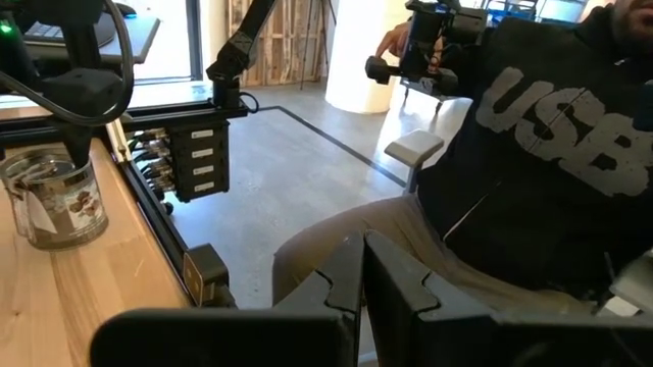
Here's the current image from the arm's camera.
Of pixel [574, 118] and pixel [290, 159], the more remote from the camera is pixel [290, 159].
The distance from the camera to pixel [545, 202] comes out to 23.5 inches.
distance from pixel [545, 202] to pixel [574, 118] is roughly 6.0 inches
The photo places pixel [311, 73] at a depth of 154.2 inches.
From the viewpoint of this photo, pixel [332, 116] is 125.6 inches away.
